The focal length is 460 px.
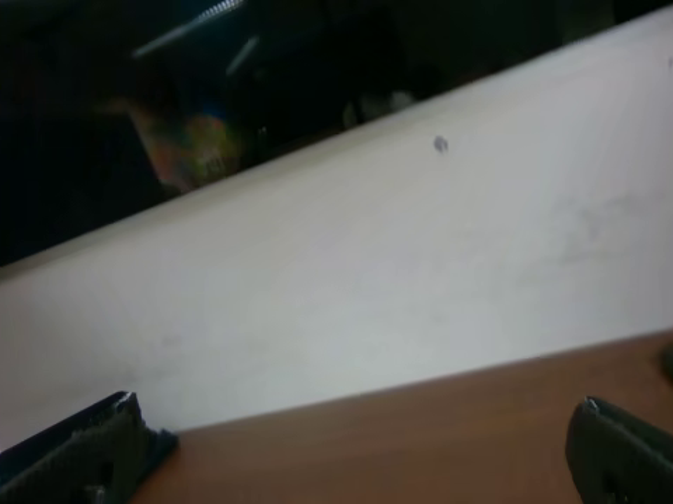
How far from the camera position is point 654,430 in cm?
7.2

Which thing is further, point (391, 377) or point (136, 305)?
point (136, 305)

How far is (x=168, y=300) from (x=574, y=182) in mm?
650

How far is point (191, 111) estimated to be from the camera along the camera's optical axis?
1030 millimetres

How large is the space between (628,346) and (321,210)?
46.3 centimetres

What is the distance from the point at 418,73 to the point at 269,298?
49.0 cm

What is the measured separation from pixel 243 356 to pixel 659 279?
0.64 metres

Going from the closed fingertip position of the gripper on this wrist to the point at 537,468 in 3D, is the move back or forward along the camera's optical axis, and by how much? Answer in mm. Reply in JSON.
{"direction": "forward", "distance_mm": 361}

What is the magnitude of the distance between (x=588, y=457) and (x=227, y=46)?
41.23 inches

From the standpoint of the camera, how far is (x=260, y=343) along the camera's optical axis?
0.76 meters

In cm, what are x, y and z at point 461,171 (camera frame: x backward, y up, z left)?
(-61.5, 11.0, -17.2)

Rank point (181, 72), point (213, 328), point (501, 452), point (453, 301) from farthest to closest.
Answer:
point (181, 72) → point (213, 328) → point (453, 301) → point (501, 452)

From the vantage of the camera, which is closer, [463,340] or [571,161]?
[571,161]

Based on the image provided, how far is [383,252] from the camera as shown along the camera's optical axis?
0.67 m

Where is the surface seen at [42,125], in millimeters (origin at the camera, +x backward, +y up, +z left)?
(-1119, 306, 707)

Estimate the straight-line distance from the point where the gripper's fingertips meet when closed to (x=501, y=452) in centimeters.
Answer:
47.8

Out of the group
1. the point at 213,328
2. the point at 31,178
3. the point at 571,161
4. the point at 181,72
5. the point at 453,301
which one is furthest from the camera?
the point at 31,178

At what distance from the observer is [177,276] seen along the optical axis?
2.506ft

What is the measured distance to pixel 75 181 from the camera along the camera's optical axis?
1135 mm

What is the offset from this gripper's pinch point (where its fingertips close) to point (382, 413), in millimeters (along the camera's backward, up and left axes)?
(-562, -200, -63)

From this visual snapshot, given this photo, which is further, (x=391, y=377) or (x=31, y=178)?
(x=31, y=178)

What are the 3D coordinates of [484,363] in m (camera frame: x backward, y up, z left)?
(-0.676, -0.168, -0.223)

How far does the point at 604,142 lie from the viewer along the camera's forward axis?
1.839ft

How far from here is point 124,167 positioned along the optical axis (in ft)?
3.60

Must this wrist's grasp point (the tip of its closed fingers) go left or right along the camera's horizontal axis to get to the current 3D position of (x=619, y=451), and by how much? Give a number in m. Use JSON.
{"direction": "right", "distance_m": 0.045}

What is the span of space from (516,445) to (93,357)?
0.74 m

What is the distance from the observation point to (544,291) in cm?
62.9
